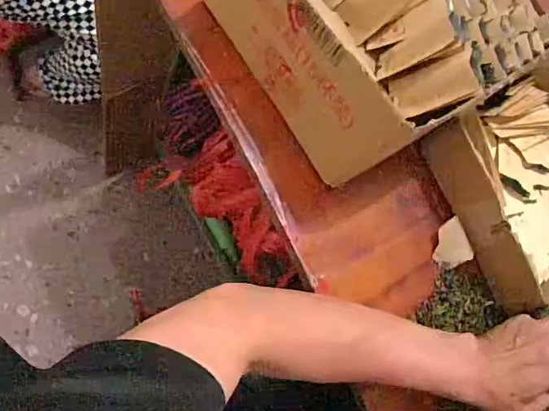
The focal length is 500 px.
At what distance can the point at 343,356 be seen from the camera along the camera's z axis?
14.11 inches

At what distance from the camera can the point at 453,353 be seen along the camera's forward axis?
39.3 centimetres

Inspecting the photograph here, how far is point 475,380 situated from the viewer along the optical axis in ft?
1.257

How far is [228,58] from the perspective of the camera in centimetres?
50.3

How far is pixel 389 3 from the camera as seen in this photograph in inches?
20.53

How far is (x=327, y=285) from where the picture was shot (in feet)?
1.530

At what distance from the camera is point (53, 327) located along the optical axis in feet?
3.528

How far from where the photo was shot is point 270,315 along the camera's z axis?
34.6 centimetres

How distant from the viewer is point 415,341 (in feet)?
1.261
